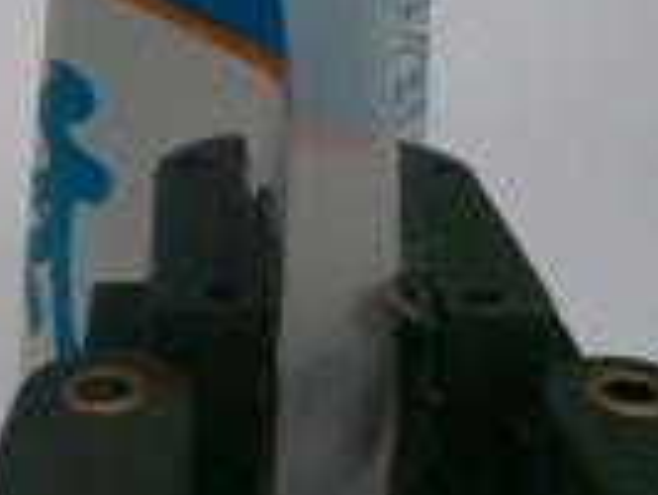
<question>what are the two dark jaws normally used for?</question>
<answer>gripping and holding objects</answer>
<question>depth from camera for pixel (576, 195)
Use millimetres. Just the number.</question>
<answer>343</answer>
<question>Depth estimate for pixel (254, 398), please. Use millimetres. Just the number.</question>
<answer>79</answer>
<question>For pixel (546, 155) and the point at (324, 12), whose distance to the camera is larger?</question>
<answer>pixel (546, 155)</answer>
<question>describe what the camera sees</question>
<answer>A close-up of dark gripper jaws with brass-coloured rings around two holes, on either side of a pale strip, with white, blue and orange printed packaging behind and a plain light background.</answer>
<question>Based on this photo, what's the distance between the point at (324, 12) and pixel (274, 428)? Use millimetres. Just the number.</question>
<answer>32</answer>
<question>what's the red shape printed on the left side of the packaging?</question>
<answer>It's blue, not red.</answer>
